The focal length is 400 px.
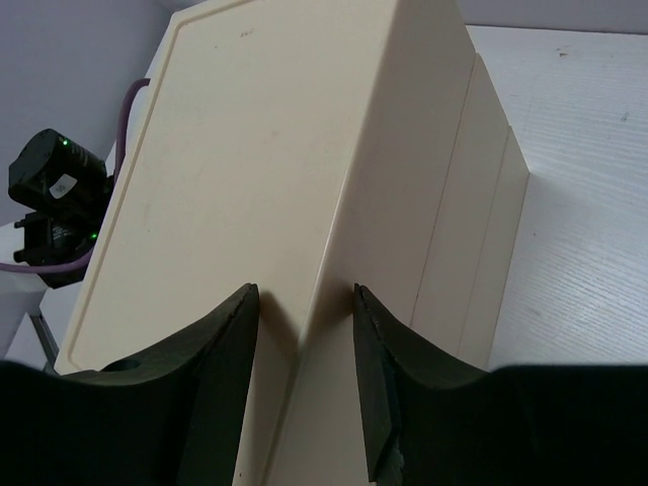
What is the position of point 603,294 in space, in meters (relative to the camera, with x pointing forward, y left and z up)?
(0.281, -0.200, -0.032)

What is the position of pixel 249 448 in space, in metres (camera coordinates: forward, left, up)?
(0.128, 0.024, -0.064)

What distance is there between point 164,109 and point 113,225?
7.2 cm

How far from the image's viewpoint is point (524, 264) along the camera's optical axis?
315 millimetres

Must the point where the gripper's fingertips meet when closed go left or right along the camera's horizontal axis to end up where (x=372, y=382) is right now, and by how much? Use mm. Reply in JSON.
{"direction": "right", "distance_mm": 17}

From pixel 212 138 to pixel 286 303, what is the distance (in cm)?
9.8

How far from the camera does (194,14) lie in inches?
8.95

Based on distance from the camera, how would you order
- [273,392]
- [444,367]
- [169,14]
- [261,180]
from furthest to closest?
[169,14] > [261,180] > [273,392] > [444,367]

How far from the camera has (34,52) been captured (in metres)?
0.72

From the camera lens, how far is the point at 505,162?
25.6cm

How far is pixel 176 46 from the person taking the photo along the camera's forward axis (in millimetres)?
233

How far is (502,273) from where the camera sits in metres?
0.30

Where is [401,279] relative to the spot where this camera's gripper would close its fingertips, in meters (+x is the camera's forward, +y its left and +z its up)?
(0.016, -0.038, 0.004)

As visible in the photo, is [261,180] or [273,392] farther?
[261,180]

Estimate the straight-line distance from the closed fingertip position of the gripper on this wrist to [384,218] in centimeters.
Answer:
4.0

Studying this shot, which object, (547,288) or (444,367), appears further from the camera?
(547,288)

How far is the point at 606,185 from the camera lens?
11.62 inches

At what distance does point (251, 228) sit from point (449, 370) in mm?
103

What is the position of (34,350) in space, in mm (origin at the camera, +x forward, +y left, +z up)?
(797, 589, -207)

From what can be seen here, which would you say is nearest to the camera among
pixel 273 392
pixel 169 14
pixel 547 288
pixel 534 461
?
pixel 534 461

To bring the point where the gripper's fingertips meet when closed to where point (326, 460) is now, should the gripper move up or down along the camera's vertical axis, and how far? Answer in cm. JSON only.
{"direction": "down", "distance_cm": 5.9}

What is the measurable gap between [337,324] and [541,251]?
0.24 m

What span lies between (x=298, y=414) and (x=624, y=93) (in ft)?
1.13

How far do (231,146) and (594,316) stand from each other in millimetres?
274

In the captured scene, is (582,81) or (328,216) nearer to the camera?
(328,216)

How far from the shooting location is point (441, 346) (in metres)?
0.21

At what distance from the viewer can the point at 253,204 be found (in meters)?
0.16
